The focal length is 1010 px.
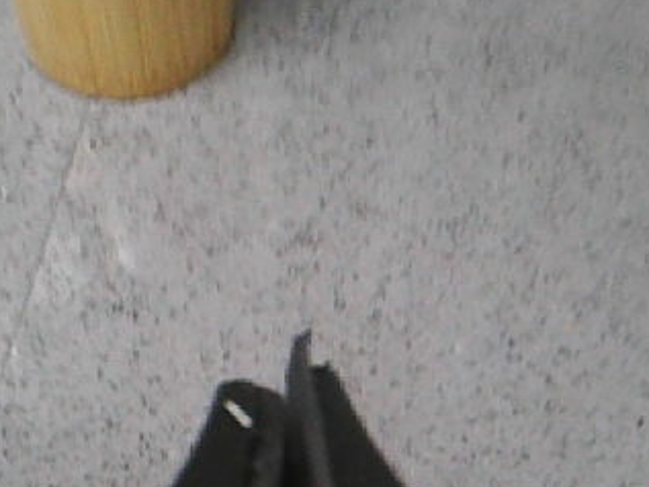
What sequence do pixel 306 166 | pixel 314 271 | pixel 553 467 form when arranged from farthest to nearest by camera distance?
pixel 306 166 → pixel 314 271 → pixel 553 467

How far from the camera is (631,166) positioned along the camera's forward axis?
35.1cm

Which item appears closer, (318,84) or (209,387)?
(209,387)

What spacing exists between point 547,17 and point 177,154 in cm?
15.3

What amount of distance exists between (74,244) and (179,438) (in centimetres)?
7.6

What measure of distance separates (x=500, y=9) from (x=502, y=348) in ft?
0.476

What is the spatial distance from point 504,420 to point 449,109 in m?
0.117

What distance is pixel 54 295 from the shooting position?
0.316m

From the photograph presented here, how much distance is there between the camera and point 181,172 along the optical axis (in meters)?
0.343

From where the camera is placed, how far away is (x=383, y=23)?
0.384 metres

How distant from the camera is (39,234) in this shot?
0.328 meters

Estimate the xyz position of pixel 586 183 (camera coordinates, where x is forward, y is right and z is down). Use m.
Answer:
(0.347, 0.088, -0.021)

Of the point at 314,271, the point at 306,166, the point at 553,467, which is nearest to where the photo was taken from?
the point at 553,467

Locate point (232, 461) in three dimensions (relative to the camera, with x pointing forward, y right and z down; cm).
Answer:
(9.3, -0.8, 2.0)

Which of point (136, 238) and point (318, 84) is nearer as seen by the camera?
point (136, 238)

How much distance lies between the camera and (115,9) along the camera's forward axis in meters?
0.319

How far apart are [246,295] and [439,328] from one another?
2.38 inches

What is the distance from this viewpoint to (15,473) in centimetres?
28.6

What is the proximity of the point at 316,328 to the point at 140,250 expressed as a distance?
0.063m

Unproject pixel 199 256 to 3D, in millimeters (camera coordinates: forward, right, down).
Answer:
(326, -41, 4)

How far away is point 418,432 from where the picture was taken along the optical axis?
0.297 m

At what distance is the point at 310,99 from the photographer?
363mm

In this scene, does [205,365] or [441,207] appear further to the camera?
[441,207]
